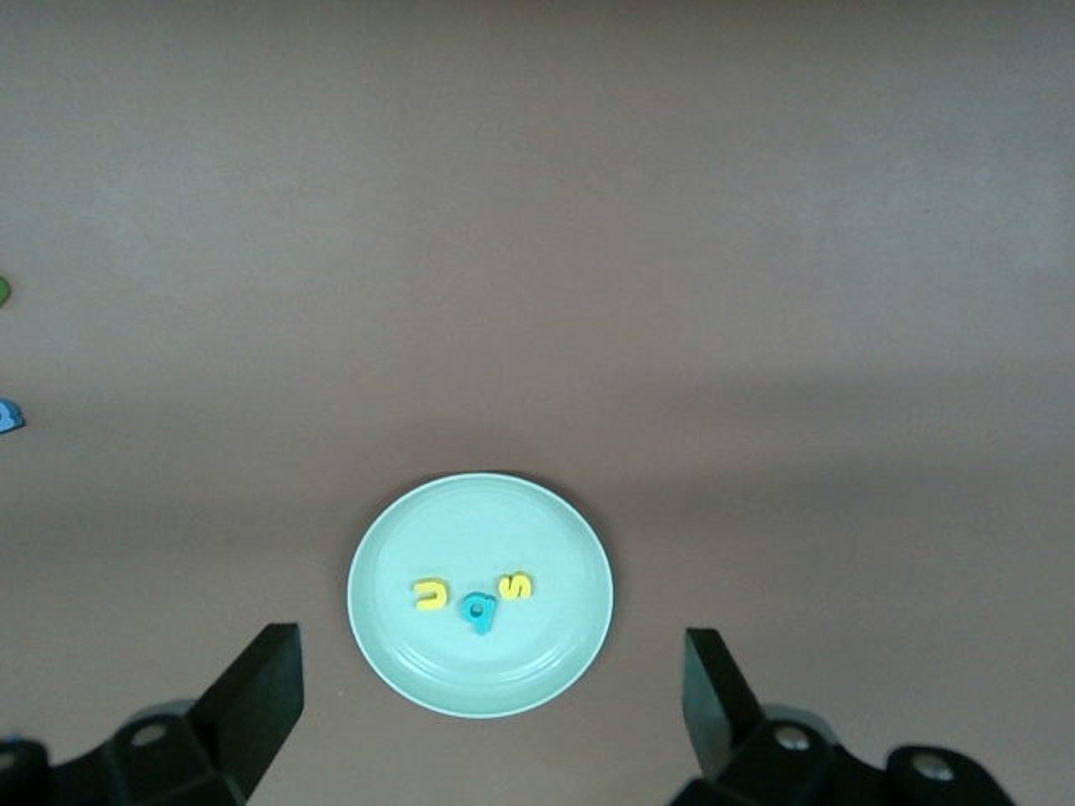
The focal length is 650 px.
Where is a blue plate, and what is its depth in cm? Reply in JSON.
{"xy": [479, 586], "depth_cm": 50.4}
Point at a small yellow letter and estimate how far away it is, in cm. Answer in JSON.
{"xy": [516, 586], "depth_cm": 49.7}
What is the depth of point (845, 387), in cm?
48.6
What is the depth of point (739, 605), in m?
0.52
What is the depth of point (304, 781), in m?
0.54
